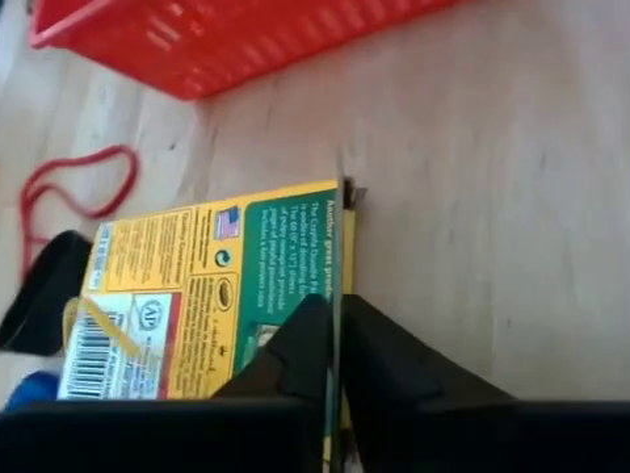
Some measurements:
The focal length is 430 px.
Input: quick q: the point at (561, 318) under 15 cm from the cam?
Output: yes
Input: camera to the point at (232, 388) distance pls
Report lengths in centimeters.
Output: 6.0 cm
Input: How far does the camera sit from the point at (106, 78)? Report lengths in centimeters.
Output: 20.8 cm
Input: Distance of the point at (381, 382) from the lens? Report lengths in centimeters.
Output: 7.1 cm
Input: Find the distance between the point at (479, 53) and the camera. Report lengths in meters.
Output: 0.122 m
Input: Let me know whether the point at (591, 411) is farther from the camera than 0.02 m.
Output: yes
